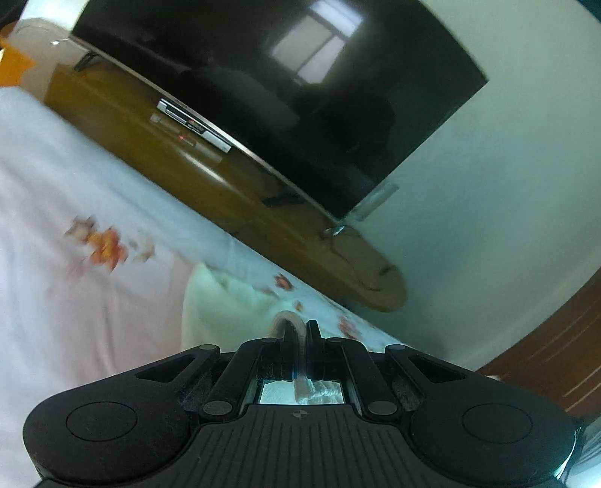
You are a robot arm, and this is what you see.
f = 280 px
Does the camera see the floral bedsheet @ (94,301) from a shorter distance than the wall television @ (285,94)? Yes.
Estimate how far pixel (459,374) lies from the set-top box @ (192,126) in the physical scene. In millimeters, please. ~820 mm.
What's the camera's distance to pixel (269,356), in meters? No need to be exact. ~0.10 m.
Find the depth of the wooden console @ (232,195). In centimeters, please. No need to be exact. ~67 cm.
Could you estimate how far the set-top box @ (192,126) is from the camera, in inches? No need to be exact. ~27 in.
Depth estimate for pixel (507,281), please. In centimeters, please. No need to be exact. ~131 cm.
